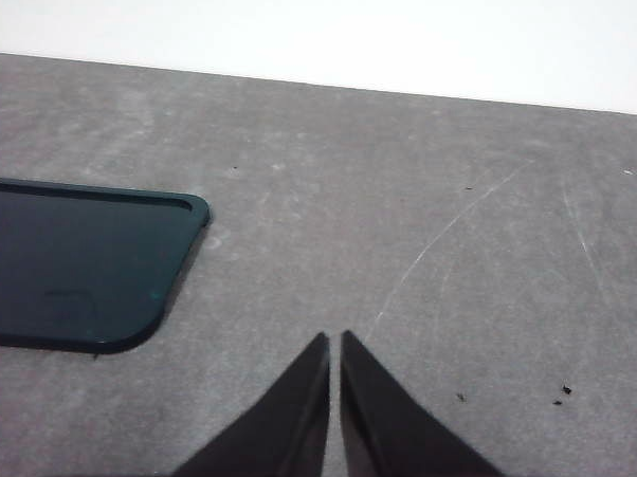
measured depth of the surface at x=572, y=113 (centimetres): 67.3
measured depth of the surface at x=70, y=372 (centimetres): 25.0
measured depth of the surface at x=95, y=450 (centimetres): 21.7
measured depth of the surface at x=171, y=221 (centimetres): 36.4
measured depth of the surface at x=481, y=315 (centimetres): 30.8
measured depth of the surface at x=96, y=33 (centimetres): 66.6
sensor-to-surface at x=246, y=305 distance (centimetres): 30.0
